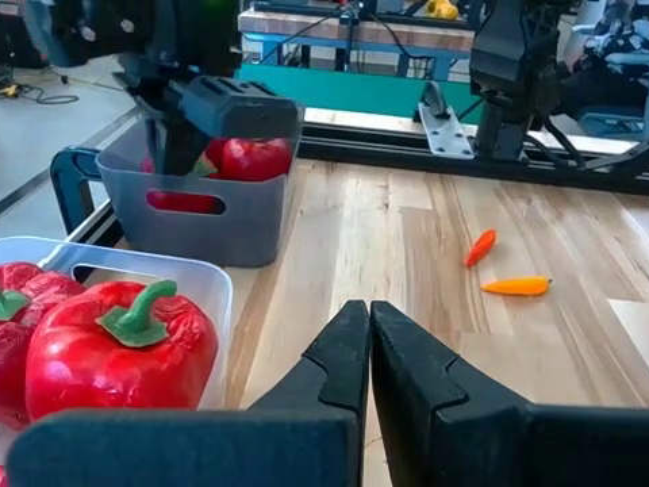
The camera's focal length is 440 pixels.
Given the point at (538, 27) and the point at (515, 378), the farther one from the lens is the point at (538, 27).
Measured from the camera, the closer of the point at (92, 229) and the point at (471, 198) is the point at (92, 229).
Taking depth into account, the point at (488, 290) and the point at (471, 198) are 15.9 cm apart.
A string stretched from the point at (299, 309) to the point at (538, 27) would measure 35.9 cm.
